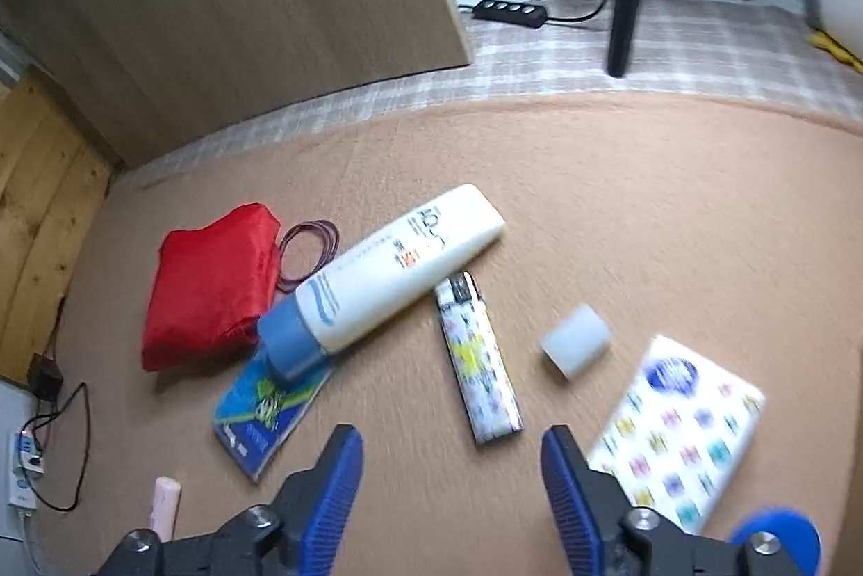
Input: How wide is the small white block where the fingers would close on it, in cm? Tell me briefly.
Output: It measures about 3.0 cm.
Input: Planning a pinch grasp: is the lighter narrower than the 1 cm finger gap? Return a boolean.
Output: False
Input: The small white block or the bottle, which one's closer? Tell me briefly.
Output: The small white block is closest.
